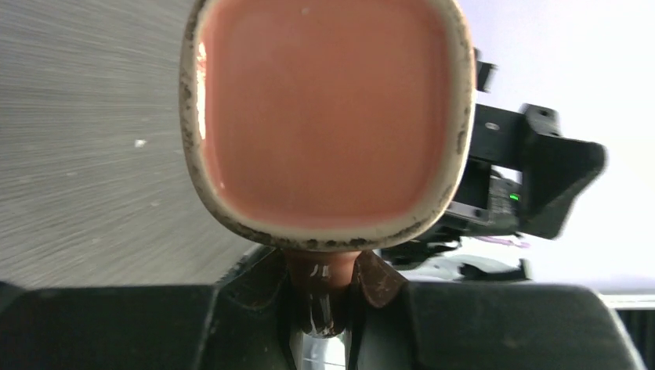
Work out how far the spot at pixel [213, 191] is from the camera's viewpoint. It's roughly 7.1 cm from the lens.
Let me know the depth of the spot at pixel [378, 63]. Roughly 6.8 cm from the viewpoint.
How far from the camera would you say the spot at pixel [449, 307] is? I'd say 3.2 cm.
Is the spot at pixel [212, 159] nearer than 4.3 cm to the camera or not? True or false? false
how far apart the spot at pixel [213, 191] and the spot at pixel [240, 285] I get 2.4 cm.
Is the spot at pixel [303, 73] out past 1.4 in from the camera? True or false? true
